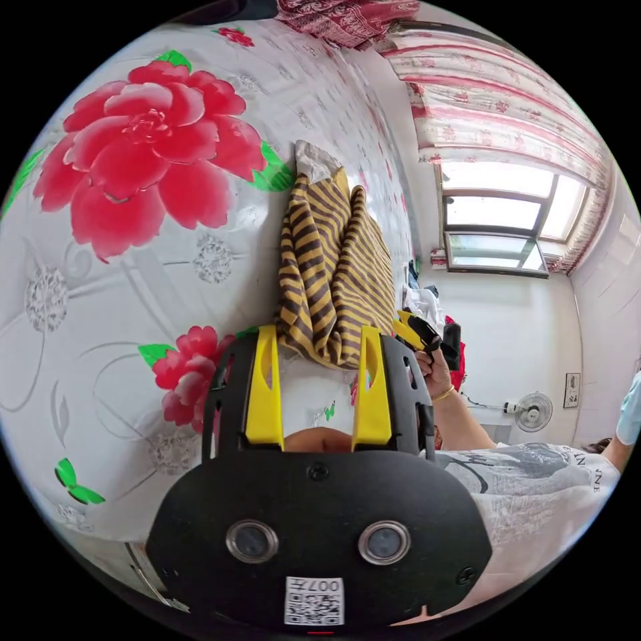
The direct distance between the flowered bed cover located at (220, 261) and pixel (477, 367) works out to 235.3 cm.
Along the camera's viewing axis, the flowered bed cover located at (220, 261) is 11.1 cm out.
As the crow flies, pixel (164, 340) to pixel (296, 212) is 14.4 cm.
By my estimate, pixel (296, 212) is 15.0 cm from the camera.
The straight-line distance between pixel (253, 216) and pixel (463, 326) is 236.7 cm.
